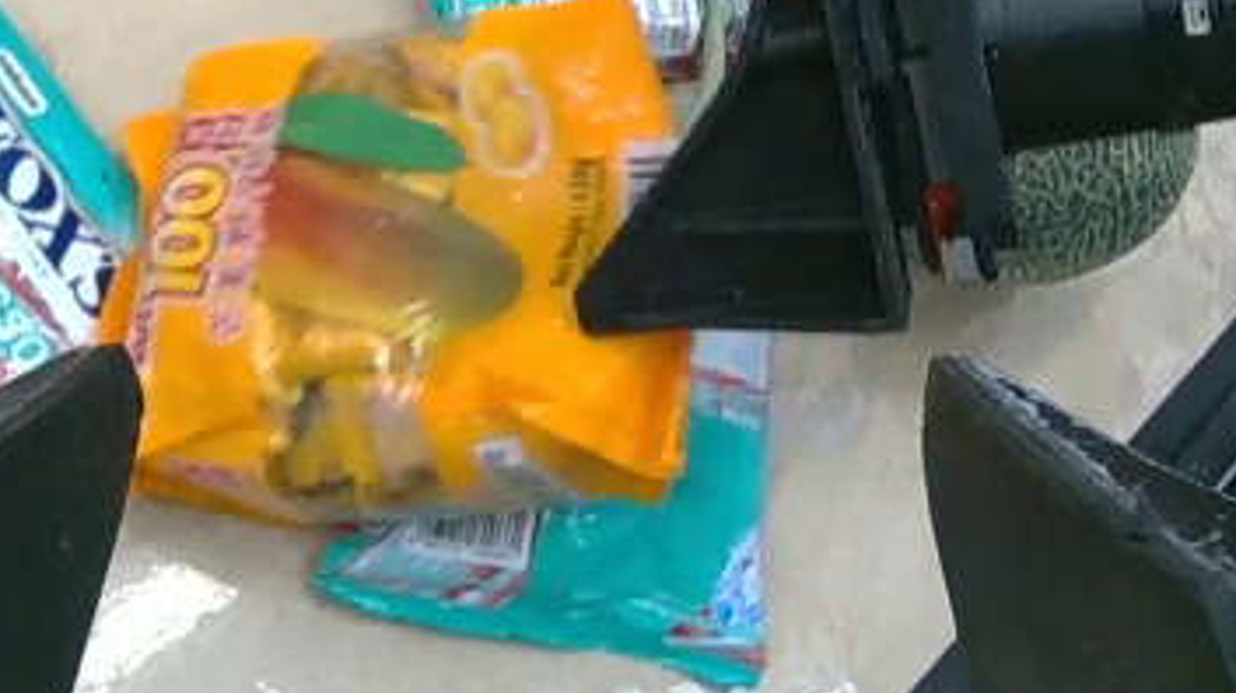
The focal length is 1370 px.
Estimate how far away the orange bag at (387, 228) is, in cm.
37.7
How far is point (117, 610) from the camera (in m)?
0.372
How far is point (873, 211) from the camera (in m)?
0.278
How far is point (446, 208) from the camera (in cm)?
35.8
